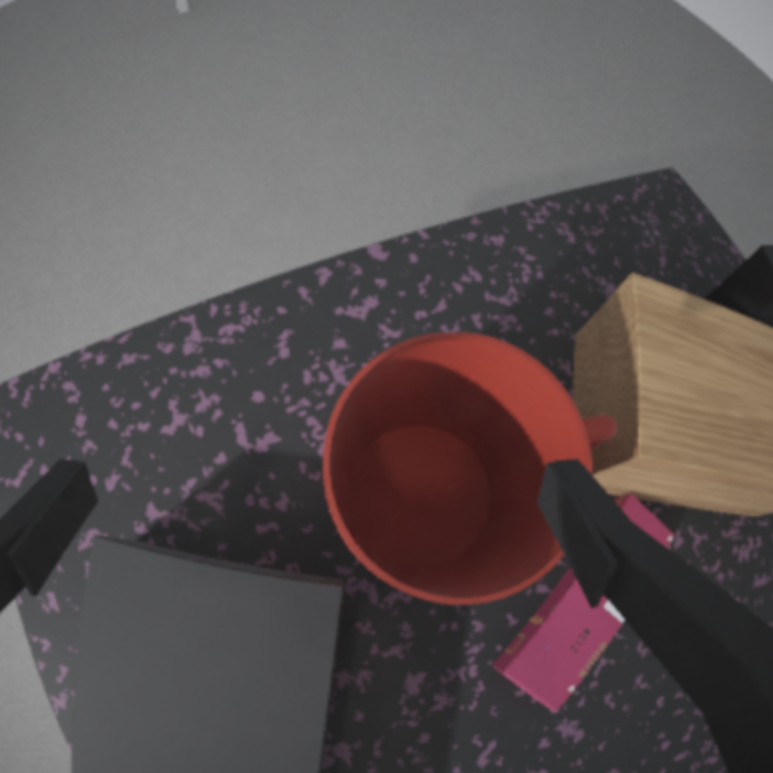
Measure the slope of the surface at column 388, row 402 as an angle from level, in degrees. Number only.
85
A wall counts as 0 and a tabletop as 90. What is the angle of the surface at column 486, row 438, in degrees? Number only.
8
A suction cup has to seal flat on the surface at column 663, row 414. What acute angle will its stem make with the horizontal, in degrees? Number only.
90
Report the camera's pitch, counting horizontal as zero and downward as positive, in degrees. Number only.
68
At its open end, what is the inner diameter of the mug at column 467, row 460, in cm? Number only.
8.8
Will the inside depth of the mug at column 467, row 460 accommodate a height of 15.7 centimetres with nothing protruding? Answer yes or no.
No.
